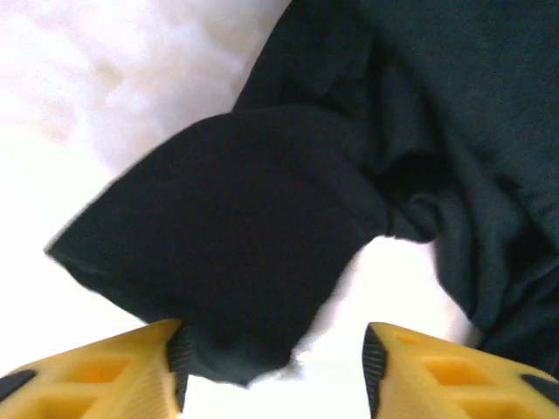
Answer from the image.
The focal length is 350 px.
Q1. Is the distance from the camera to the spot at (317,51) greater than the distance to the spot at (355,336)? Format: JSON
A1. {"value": false}

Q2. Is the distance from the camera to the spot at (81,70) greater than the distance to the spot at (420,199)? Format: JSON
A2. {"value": false}

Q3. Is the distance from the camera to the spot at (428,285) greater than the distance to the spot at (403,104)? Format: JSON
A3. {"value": true}

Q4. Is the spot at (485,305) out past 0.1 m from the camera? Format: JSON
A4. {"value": true}

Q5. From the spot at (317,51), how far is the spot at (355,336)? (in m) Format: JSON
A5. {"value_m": 0.158}

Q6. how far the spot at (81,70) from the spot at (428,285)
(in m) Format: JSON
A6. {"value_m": 0.216}

